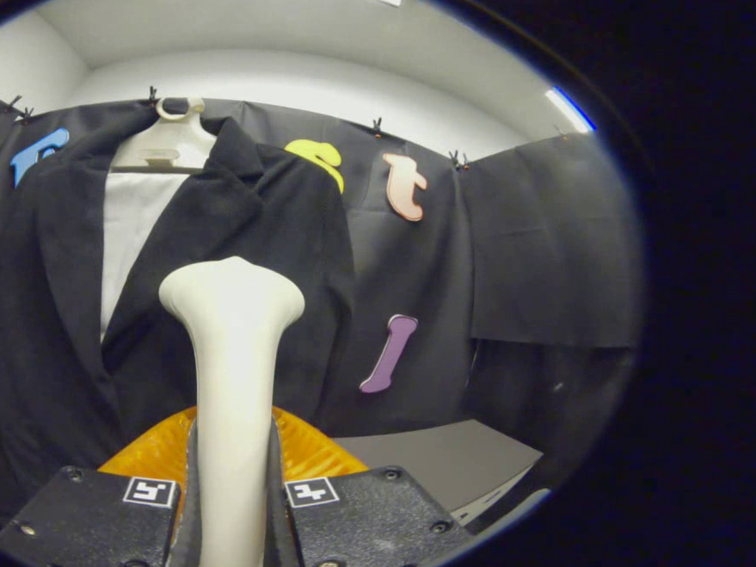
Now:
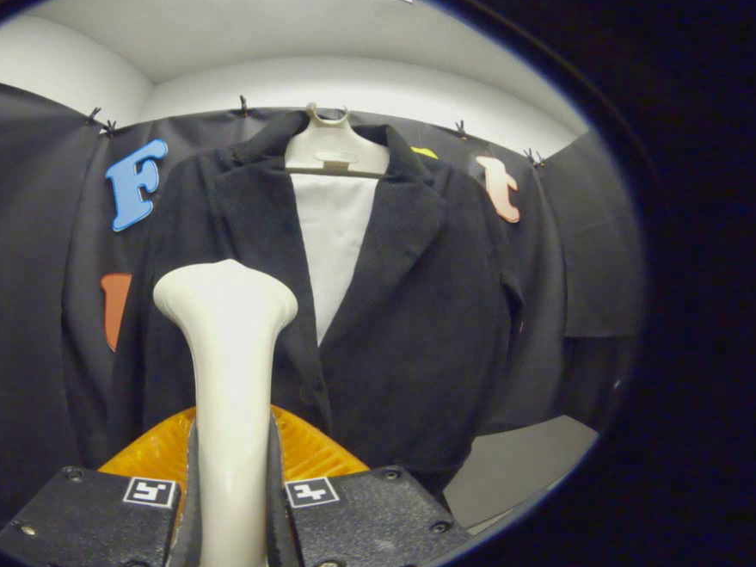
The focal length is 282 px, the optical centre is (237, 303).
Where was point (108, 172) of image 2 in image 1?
[13, 160]
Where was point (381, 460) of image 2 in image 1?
hidden
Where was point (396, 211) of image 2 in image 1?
[194, 208]
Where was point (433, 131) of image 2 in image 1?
[342, 127]
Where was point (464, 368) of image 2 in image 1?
hidden
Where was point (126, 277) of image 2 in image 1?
hidden
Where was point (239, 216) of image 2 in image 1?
[48, 220]
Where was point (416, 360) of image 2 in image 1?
hidden
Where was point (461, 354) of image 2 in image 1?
hidden
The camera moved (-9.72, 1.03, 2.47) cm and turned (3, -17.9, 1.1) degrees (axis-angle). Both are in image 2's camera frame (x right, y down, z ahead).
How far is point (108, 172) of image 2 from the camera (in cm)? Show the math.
In image 1: (13, 160)
Lens distortion: too large to triangulate
Estimated depth ≈ 79.0 cm
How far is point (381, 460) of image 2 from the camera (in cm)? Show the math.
In image 1: hidden, so can't triangulate
Estimated depth ≈ 17.0 cm
